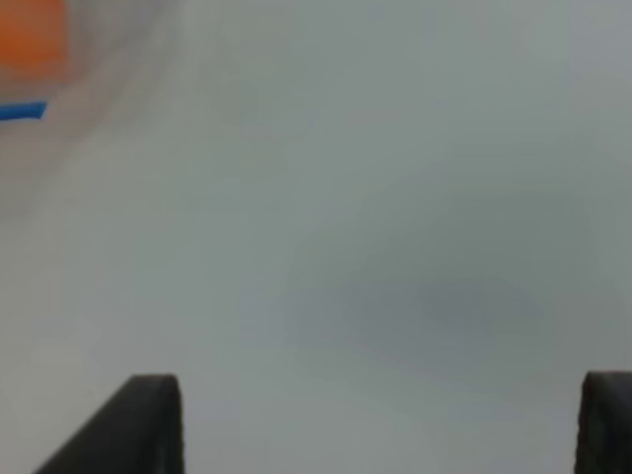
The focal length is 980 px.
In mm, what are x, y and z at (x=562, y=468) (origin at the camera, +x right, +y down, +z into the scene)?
(92, 86, 369)

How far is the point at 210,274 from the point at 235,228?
2.8 cm

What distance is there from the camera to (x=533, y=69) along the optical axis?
508mm

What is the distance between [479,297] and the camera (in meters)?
0.422

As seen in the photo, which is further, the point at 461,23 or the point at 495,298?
the point at 461,23

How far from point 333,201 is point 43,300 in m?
0.142

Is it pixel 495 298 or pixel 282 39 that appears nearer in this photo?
pixel 495 298

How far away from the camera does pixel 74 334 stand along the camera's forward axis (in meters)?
0.443

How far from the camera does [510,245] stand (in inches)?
17.23

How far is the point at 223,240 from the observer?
1.524 feet

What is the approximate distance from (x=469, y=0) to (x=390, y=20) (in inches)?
1.84

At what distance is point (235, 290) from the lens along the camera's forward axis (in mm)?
445

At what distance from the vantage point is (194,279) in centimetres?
45.2

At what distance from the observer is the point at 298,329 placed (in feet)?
1.396

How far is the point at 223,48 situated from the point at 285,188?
11.9cm

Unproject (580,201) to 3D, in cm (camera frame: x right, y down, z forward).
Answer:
(12.1, -1.6, 44.8)

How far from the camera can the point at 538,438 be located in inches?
14.86

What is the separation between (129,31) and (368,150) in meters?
0.180

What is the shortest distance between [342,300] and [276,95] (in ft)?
0.467

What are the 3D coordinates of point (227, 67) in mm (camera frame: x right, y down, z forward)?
(-49, -94, 544)
